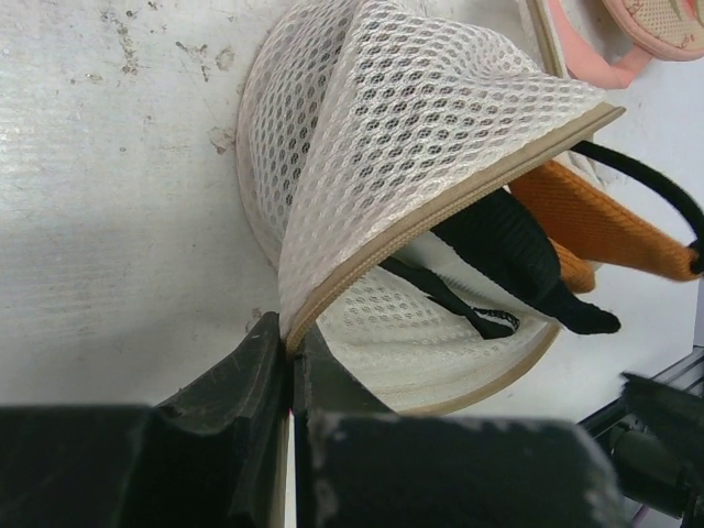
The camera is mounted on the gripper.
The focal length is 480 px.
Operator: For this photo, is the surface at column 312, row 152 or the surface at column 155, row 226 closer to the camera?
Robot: The surface at column 312, row 152 is nearer the lens.
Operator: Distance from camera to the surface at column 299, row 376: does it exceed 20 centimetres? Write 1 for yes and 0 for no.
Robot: 0
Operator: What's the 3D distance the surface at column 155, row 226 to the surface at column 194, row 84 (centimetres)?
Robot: Around 5.7 centimetres.
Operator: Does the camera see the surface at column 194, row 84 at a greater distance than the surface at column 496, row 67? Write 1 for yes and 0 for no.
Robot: 1
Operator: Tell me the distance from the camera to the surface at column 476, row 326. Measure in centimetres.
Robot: 19.5 centimetres.
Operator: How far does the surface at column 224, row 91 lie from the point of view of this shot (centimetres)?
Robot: 18.9 centimetres.
